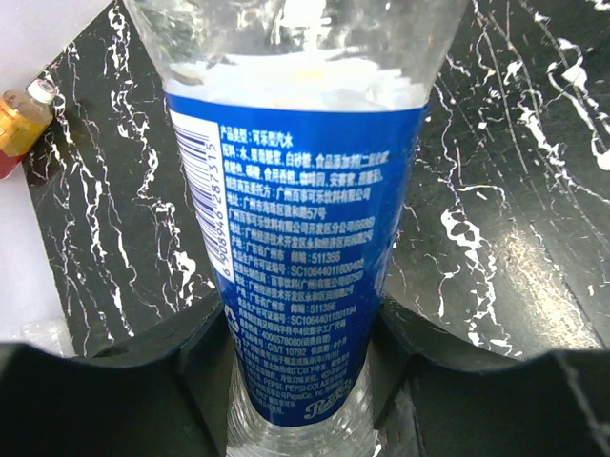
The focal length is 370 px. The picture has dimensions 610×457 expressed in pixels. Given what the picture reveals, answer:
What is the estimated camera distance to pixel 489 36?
34.0 cm

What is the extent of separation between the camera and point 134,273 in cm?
49.4

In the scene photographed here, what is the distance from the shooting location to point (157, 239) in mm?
481

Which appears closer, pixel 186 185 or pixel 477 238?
pixel 477 238

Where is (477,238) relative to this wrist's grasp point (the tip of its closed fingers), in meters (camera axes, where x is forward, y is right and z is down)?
(0.186, 0.157, -0.013)

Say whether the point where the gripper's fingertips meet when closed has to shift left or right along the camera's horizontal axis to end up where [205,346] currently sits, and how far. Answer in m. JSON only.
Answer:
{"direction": "left", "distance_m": 0.019}

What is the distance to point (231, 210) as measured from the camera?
0.067 metres

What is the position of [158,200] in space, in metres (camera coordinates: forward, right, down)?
(0.484, -0.193, -0.041)

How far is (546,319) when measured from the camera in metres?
0.312

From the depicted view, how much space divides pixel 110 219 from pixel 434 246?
0.431m

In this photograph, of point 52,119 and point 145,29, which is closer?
point 145,29

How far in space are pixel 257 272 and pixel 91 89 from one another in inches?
24.07

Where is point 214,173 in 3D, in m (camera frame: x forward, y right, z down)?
(0.065, -0.016, -0.010)

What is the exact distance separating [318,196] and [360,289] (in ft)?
0.084

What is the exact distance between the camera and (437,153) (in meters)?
0.353

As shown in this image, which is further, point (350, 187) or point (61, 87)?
point (61, 87)

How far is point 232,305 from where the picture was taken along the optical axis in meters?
0.082

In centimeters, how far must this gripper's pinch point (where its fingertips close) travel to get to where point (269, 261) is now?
8.1

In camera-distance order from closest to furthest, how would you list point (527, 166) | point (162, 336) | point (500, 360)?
1. point (500, 360)
2. point (162, 336)
3. point (527, 166)

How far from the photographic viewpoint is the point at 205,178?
0.219ft

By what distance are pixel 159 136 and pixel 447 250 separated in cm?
38.5

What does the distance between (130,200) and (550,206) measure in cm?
48.9

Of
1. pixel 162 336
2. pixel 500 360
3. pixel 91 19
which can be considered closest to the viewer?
pixel 500 360

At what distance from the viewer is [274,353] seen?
80 millimetres

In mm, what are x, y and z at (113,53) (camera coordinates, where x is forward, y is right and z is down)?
(535, -280, -260)

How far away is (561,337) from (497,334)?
49 millimetres

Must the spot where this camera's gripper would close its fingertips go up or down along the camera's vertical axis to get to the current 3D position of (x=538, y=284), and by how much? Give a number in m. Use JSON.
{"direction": "down", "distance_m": 0.025}
